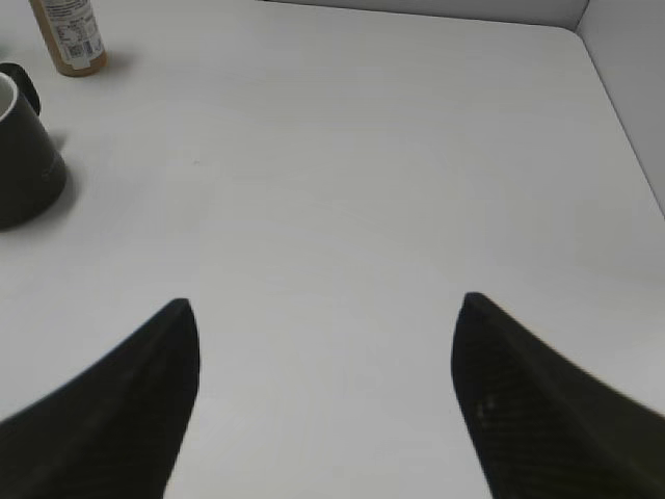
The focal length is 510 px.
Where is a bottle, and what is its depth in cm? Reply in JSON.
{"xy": [68, 25], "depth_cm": 47.5}
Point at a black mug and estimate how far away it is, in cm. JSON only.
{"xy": [33, 177], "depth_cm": 37.8}
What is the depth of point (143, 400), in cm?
8.8
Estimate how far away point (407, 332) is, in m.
0.36
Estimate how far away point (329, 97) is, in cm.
51.7
